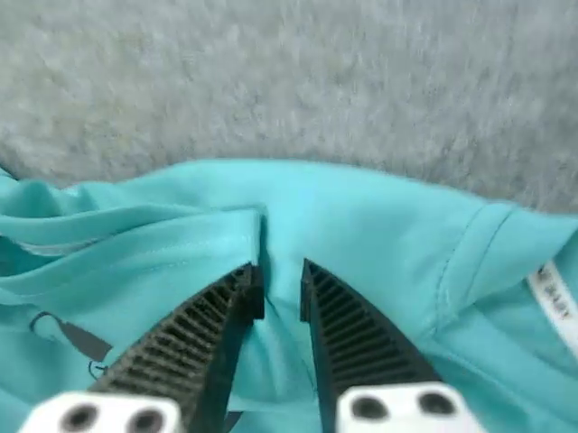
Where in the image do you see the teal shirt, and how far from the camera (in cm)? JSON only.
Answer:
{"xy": [378, 234], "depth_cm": 13.7}

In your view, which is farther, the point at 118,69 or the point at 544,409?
the point at 118,69

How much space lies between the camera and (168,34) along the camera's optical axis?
17.6 centimetres

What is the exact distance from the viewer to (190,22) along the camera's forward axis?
0.570 feet

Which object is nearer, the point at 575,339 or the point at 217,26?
the point at 575,339

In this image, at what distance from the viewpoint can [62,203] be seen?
152 mm

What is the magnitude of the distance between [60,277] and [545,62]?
18.7 cm

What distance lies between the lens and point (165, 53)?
17.6 centimetres

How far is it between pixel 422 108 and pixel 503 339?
86 mm

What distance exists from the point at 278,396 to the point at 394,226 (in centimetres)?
7.1

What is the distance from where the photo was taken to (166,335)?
0.095 m

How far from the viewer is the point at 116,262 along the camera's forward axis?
14.5cm

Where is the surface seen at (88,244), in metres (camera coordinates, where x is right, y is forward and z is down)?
(-0.068, 0.142, 0.012)

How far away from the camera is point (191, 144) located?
175 millimetres

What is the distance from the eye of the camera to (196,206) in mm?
147

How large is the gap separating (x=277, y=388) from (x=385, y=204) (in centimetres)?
7.4

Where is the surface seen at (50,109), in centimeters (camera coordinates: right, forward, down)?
(-10.6, 18.7, -4.6)
